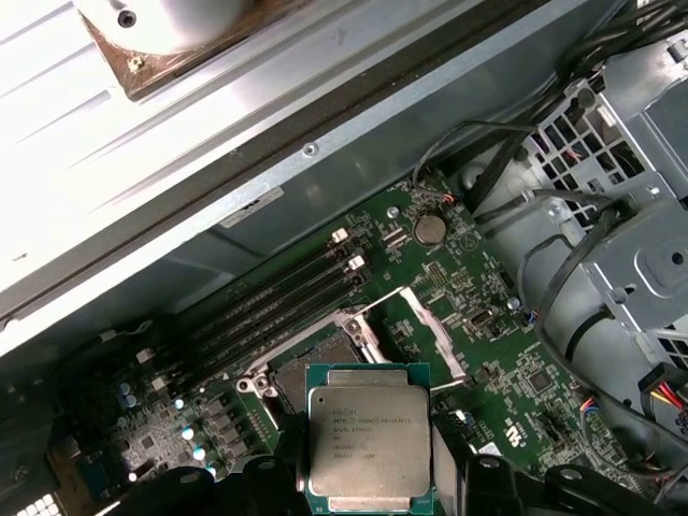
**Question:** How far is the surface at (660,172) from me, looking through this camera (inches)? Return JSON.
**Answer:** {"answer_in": 8.2}

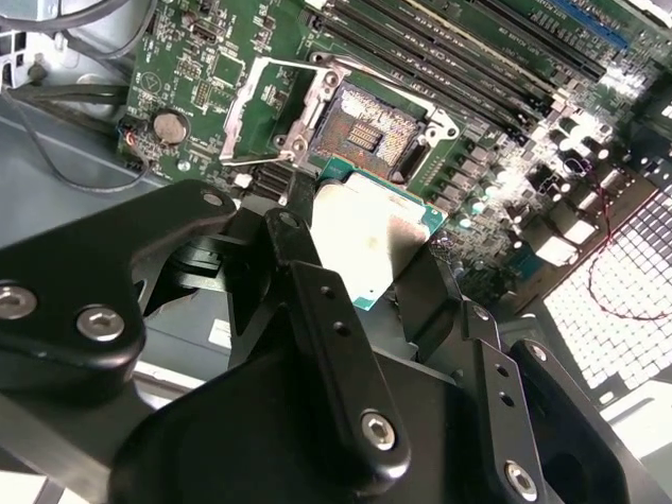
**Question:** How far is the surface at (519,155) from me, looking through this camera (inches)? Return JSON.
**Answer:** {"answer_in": 10.8}

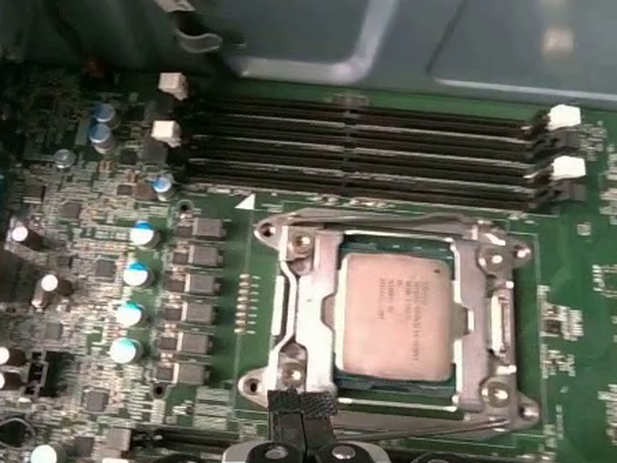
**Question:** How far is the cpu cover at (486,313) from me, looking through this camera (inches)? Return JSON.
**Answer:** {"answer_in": 7.7}

